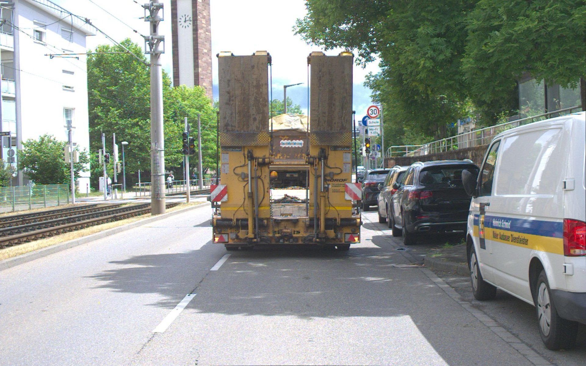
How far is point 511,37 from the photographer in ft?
40.6

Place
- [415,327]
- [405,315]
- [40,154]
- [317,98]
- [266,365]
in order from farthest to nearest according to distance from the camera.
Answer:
[40,154]
[317,98]
[405,315]
[415,327]
[266,365]

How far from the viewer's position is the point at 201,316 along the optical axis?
11.1 m

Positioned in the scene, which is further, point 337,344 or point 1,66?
point 1,66

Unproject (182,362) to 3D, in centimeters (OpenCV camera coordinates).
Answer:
(-87, 146, 842)

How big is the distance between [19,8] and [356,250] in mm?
55822

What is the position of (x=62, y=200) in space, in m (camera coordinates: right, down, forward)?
(-11.26, 1.04, 51.49)

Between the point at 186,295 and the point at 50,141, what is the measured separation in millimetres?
61237

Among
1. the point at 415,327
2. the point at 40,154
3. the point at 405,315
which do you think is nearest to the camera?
the point at 415,327

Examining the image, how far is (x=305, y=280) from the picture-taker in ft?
48.3

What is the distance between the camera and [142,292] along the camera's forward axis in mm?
13323

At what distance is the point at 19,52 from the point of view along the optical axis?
69.2 meters

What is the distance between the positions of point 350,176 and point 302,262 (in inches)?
65.3

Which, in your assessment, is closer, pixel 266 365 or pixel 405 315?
pixel 266 365

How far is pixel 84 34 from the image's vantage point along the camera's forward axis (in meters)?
77.8

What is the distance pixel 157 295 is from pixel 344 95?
5726mm

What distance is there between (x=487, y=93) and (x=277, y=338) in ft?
15.7

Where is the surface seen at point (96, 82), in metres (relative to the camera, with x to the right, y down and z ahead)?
(-14.82, -7.33, 79.53)

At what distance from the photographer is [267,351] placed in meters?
9.04

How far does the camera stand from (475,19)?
13.9 m

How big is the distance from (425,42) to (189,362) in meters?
7.24

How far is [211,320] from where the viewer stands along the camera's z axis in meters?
10.8
